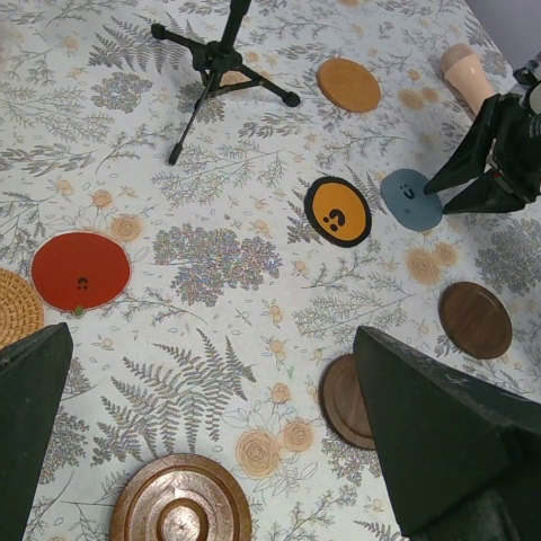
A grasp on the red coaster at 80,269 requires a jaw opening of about 87 millimetres.
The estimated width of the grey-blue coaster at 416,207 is 82 millimetres.
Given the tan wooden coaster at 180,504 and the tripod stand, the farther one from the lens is the tripod stand.
